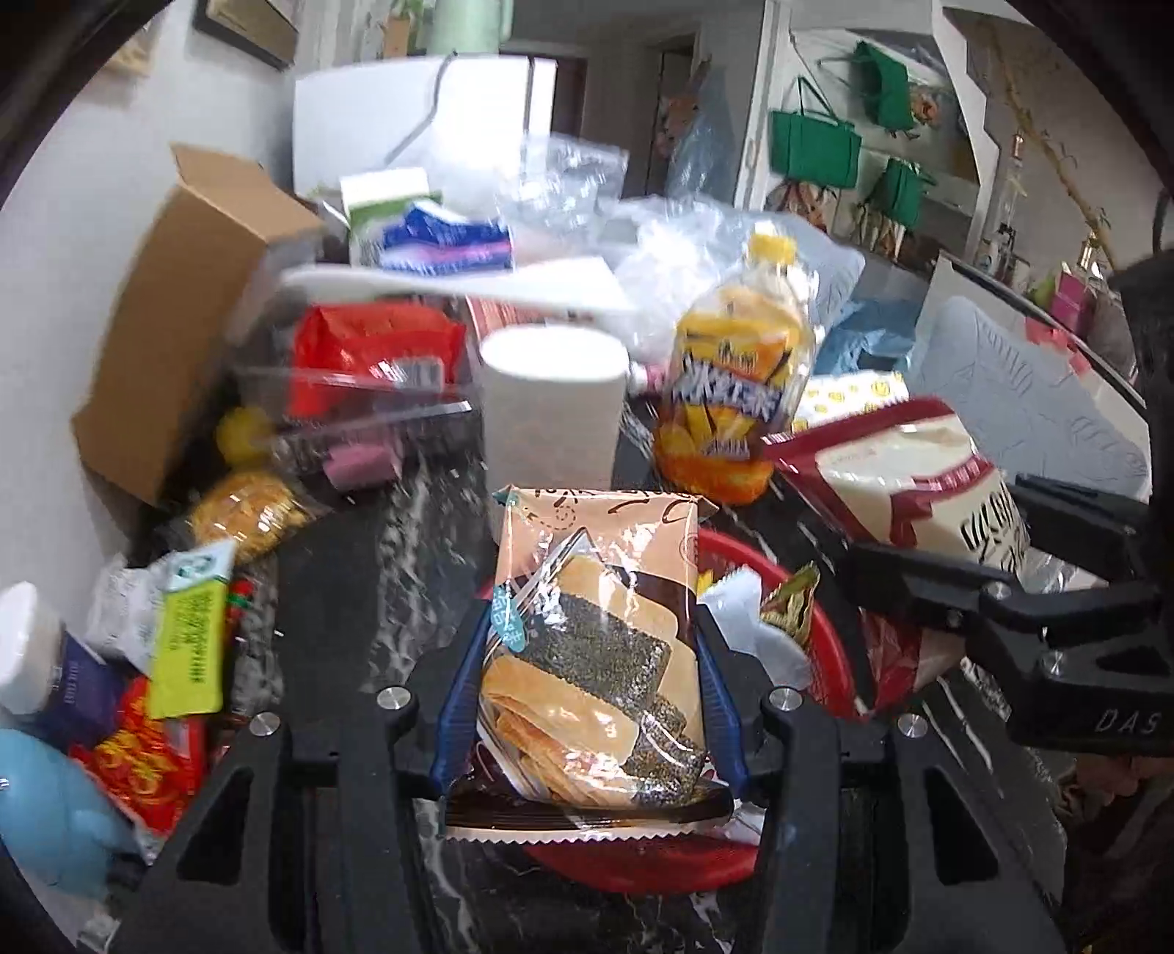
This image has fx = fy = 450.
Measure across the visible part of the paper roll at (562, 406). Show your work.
True size ≈ 7.0 cm
Edge pixels: (482, 411), (622, 404)
Size in the image = sqrt((622 - 482)^2 + (411 - 404)^2) = 140 px
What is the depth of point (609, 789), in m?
0.07
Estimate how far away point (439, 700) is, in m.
0.07
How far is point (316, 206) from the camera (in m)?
0.40
